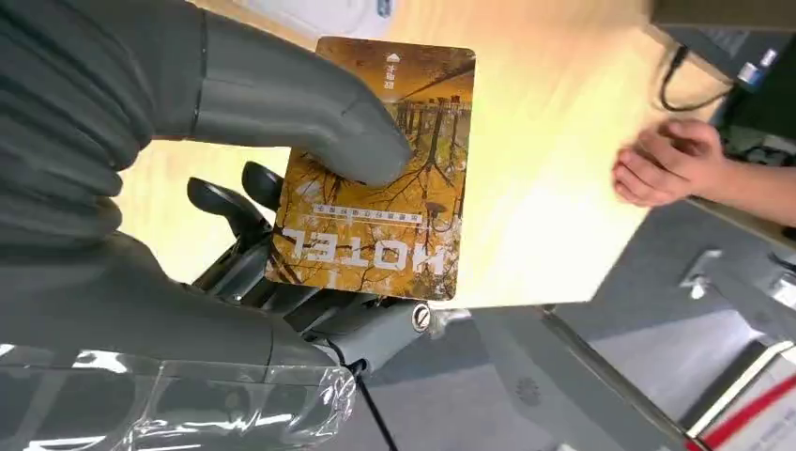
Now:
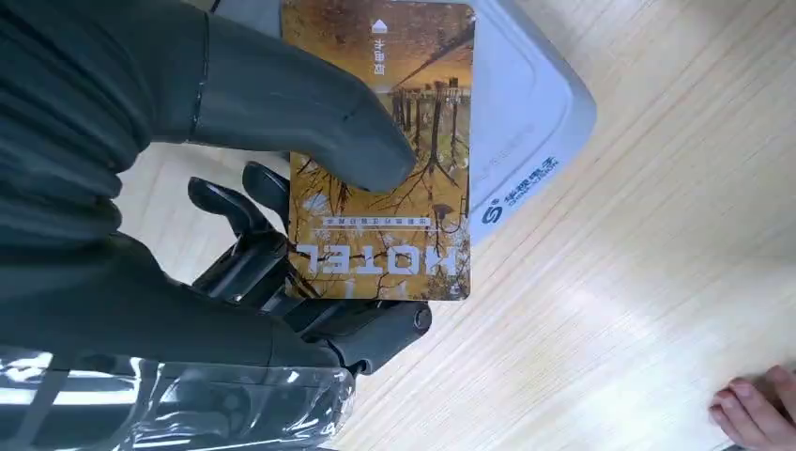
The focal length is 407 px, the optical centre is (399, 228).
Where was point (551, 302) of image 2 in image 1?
hidden
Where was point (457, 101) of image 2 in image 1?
moved
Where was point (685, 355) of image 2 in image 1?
[561, 130]
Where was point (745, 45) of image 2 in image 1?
out of view
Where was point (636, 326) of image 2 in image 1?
[517, 109]
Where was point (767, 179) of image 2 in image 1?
out of view
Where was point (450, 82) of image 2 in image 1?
moved
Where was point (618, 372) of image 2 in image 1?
[520, 159]
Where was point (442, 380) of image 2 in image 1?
hidden
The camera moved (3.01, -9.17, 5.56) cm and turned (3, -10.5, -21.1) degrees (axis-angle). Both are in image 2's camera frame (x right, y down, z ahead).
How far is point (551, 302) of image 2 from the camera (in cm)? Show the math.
Match in image 1: hidden, so can't triangulate
Depth ≈ 23.0 cm
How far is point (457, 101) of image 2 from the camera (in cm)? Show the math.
Match in image 1: it moved, so can't triangulate
Depth ≈ 11.6 cm
